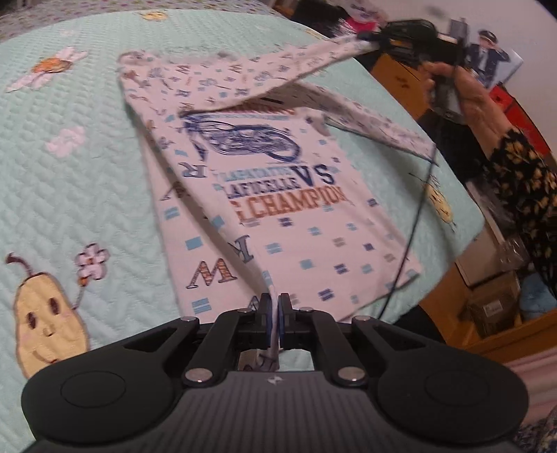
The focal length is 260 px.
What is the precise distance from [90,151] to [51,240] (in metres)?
0.111

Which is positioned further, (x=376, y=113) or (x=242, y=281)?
(x=376, y=113)

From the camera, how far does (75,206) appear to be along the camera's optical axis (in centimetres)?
18.9

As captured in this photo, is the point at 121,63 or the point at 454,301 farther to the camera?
the point at 454,301

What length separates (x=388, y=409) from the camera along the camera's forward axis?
0.046 metres

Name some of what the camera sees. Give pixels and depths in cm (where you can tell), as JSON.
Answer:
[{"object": "floral sleeve", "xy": [522, 181]}, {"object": "white long-sleeved shirt", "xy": [278, 194], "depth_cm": 27.5}, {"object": "mint quilted bedspread", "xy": [70, 174], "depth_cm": 20.0}]

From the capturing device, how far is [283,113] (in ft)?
1.187

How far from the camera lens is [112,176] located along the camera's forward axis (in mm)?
216

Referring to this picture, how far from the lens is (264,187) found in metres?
0.273

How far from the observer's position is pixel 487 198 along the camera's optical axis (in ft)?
3.299

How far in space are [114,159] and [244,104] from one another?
204 mm

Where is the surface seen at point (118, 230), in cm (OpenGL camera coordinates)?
(-13.3, 0.5, -19.4)

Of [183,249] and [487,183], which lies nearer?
[183,249]

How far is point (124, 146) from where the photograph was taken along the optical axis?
0.237 metres

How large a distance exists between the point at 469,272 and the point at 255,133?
1.483 metres

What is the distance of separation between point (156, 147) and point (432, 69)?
377mm

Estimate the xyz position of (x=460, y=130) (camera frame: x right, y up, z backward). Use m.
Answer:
(0.998, 0.569, -1.040)

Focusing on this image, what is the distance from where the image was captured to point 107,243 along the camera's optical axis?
18.7cm
